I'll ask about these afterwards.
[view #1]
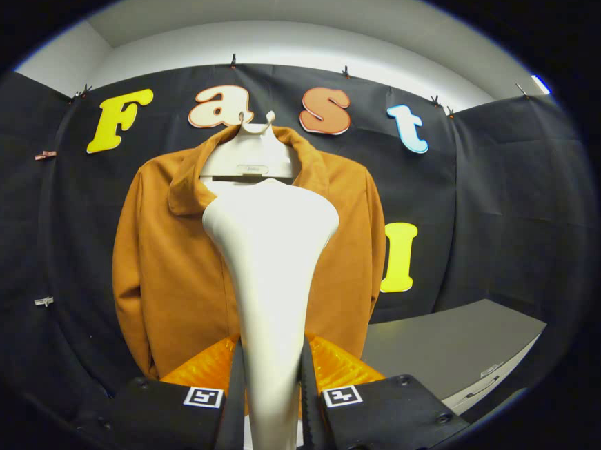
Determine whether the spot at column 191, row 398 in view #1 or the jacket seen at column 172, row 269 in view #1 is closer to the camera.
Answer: In the depth comparison of the spot at column 191, row 398 in view #1 and the jacket seen at column 172, row 269 in view #1, the closer one is the spot at column 191, row 398 in view #1.
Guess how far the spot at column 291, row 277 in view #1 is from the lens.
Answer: The picture puts the spot at column 291, row 277 in view #1 at a depth of 11.5 centimetres.
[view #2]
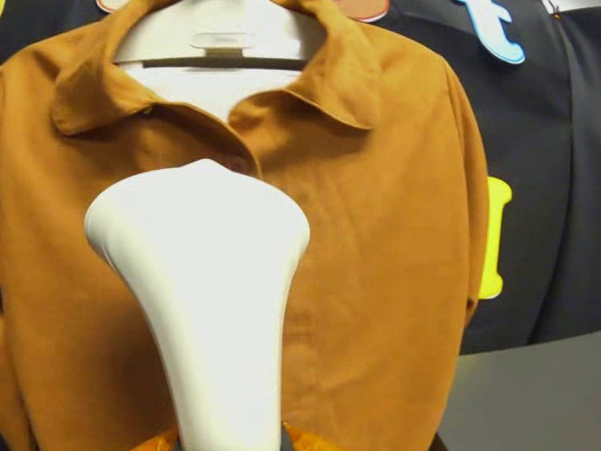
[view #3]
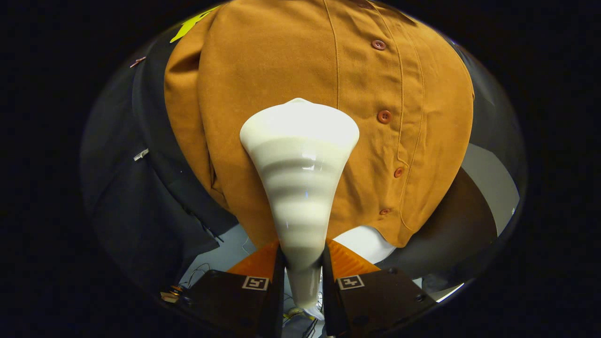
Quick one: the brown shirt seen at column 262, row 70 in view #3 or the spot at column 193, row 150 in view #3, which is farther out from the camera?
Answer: Ranking the spot at column 193, row 150 in view #3 and the brown shirt seen at column 262, row 70 in view #3 by depth, the farther comes out as the spot at column 193, row 150 in view #3.
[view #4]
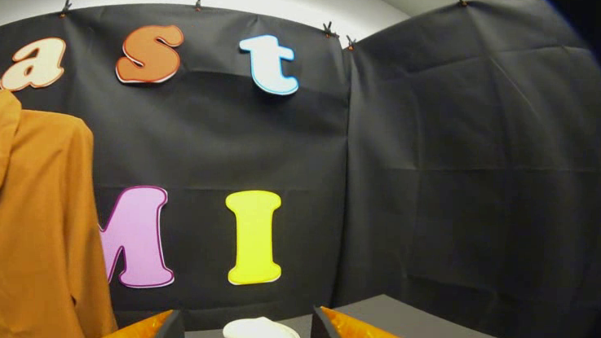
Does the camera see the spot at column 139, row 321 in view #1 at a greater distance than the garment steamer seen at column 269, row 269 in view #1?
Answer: Yes
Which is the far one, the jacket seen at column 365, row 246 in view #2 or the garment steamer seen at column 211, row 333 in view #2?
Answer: Looking at the jacket seen at column 365, row 246 in view #2 and the garment steamer seen at column 211, row 333 in view #2, the one further back is the jacket.
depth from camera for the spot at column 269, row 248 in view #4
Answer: Looking through the camera, the spot at column 269, row 248 in view #4 is about 78.7 centimetres away.
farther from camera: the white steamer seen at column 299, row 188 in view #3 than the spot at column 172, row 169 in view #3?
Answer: No
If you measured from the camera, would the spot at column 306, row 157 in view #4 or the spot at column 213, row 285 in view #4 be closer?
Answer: Looking at the spot at column 306, row 157 in view #4 and the spot at column 213, row 285 in view #4, the camera sits closer to the spot at column 213, row 285 in view #4.
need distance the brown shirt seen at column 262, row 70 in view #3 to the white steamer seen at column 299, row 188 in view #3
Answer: The distance of the brown shirt seen at column 262, row 70 in view #3 from the white steamer seen at column 299, row 188 in view #3 is about 11.1 centimetres.
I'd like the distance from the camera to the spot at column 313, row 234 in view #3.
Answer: Seen from the camera, the spot at column 313, row 234 in view #3 lies at a depth of 11.1 centimetres.
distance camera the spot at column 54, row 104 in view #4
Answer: The z-distance from the camera to the spot at column 54, row 104 in view #4 is 47.9 centimetres.
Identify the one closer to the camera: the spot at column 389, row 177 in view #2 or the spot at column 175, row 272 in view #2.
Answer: For the spot at column 389, row 177 in view #2 versus the spot at column 175, row 272 in view #2, closer to the camera is the spot at column 175, row 272 in view #2.
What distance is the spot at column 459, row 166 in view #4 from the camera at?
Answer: The spot at column 459, row 166 in view #4 sits 70.5 centimetres from the camera.
